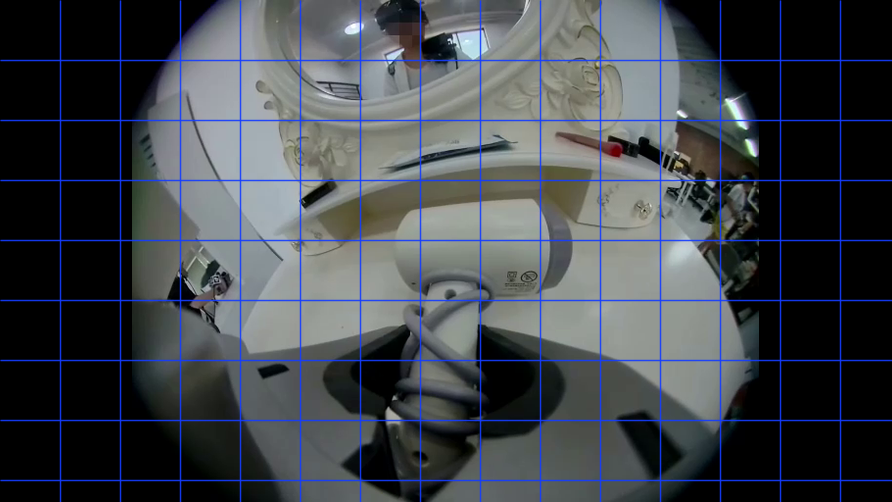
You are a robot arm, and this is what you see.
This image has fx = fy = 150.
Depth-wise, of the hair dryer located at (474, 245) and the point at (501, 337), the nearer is the point at (501, 337).
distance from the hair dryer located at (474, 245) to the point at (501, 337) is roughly 5.6cm
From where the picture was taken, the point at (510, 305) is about 11.3cm away.
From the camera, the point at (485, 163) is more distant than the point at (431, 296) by 2.6cm.
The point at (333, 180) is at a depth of 21.3cm.
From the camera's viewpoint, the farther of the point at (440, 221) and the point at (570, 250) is the point at (440, 221).
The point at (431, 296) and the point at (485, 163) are 12.2cm apart.
